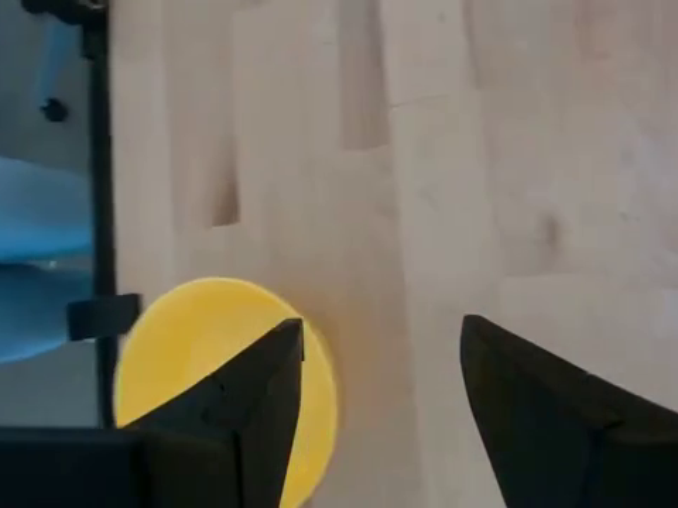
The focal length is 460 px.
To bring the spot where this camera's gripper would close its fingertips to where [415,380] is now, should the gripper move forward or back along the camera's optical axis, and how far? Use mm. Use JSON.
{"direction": "forward", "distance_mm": 125}

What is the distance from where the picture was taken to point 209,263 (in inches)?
10.82

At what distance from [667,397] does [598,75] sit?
151 millimetres

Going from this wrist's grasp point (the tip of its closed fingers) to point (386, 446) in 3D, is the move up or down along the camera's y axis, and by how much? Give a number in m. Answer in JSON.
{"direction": "down", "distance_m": 0.080}

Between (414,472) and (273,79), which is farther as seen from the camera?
(273,79)

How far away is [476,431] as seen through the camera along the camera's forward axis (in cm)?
22.4

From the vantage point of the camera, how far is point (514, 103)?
0.23 metres

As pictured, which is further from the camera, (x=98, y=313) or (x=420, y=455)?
(x=98, y=313)

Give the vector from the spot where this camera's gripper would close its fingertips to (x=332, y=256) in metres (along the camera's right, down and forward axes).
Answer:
(-0.013, -0.018, 0.143)

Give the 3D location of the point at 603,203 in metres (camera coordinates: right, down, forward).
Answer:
(0.124, -0.023, 0.215)

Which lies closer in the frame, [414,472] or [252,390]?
[252,390]

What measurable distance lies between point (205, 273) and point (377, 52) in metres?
0.16

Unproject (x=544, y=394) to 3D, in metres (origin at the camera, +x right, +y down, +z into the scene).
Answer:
(0.031, 0.022, 0.070)

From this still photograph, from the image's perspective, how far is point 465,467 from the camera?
22.4 centimetres

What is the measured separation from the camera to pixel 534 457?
0.07 m

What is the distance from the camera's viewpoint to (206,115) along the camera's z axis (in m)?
0.28

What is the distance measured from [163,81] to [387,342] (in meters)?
0.22

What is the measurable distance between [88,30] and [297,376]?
32.7 cm

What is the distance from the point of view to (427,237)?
0.781ft

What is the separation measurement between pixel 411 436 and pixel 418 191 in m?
0.13

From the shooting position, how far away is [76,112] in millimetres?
1312

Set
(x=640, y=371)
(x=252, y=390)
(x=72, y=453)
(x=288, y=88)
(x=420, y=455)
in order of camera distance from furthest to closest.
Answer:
(x=288, y=88) > (x=420, y=455) > (x=640, y=371) > (x=252, y=390) > (x=72, y=453)

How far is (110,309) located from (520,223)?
24.5 cm

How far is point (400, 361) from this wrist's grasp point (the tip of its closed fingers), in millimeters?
135

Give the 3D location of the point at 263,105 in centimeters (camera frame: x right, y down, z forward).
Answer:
(-4.5, -8.8, 27.2)

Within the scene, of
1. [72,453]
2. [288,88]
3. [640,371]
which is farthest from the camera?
[288,88]

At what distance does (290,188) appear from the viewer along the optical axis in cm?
26.3
